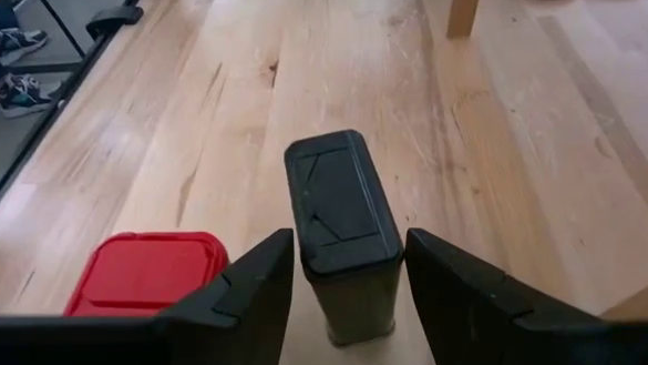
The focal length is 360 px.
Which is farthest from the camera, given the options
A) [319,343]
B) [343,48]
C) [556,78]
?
[343,48]

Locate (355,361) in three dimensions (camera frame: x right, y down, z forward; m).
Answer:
(0.014, 0.080, 0.161)

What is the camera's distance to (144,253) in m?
0.116

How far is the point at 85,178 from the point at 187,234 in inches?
6.85

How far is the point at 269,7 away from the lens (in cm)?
35.6

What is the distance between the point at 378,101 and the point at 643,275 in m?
0.175

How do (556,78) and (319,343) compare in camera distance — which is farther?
(556,78)

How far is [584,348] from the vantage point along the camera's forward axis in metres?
0.045

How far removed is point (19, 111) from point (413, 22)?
180.2 cm

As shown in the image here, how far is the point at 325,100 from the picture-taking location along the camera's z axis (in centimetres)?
26.5

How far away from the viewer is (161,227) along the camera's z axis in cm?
21.3

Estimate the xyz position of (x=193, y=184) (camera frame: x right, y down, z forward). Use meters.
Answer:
(-0.085, 0.001, 0.231)

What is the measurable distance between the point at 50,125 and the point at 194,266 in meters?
0.263

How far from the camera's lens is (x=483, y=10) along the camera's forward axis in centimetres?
31.1

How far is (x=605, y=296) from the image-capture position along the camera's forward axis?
0.165 m

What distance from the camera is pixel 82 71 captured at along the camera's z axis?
329mm

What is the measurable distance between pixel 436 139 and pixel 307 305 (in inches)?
5.18

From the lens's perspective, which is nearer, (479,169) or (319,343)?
(319,343)

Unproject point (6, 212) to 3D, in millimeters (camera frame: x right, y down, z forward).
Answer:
(-213, 20, 234)

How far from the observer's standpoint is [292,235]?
9.9 centimetres

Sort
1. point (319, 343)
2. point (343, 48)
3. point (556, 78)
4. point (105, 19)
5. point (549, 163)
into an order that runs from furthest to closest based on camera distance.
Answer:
point (105, 19) → point (343, 48) → point (556, 78) → point (549, 163) → point (319, 343)

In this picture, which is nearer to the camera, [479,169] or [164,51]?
[479,169]

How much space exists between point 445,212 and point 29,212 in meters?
0.265
